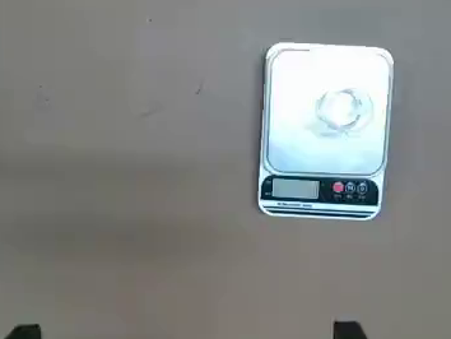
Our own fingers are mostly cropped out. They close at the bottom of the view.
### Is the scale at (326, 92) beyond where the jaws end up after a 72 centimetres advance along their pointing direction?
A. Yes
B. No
B

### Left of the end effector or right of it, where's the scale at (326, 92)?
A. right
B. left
A

